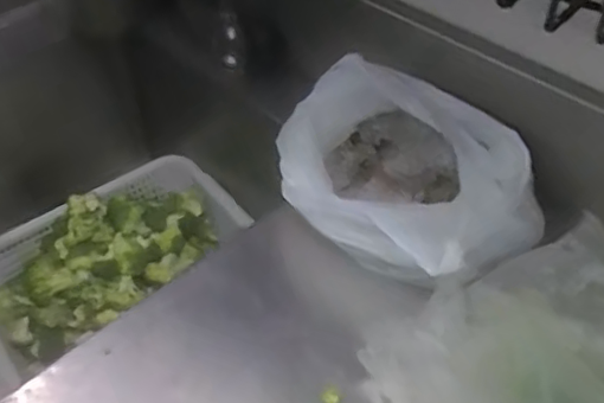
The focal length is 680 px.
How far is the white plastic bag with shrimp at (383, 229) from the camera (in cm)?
73.9
